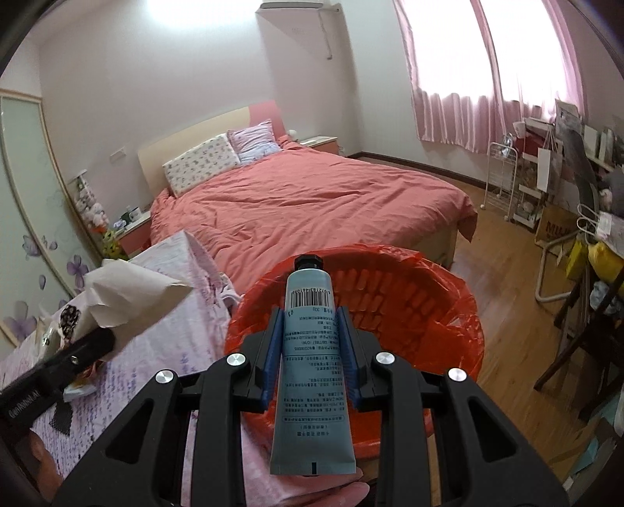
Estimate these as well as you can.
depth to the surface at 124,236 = 161 centimeters
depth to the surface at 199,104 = 179 centimeters
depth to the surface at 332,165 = 148 centimeters
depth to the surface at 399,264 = 30 centimeters
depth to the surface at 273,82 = 205 centimeters
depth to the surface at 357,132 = 286 centimeters
